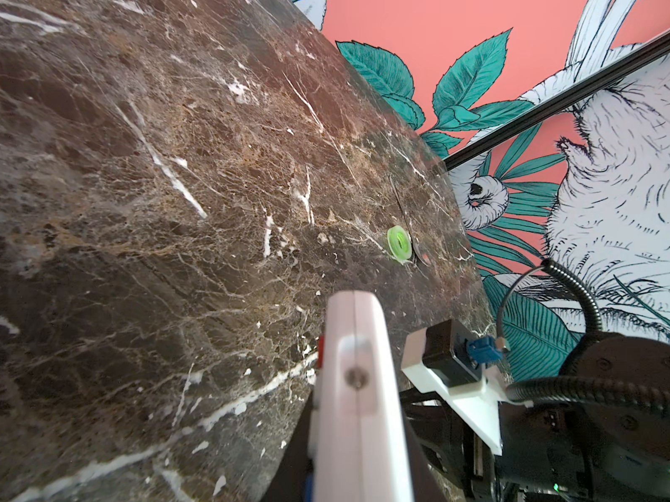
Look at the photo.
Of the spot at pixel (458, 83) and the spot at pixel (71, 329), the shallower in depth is the spot at pixel (71, 329).
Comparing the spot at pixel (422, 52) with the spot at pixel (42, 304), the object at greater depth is the spot at pixel (422, 52).
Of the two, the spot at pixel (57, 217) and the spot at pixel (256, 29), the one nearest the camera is the spot at pixel (57, 217).
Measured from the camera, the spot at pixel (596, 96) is 69.0 cm away.
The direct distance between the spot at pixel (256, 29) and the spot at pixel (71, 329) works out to 34.5 cm.
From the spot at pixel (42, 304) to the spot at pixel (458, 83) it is 79.8 cm.
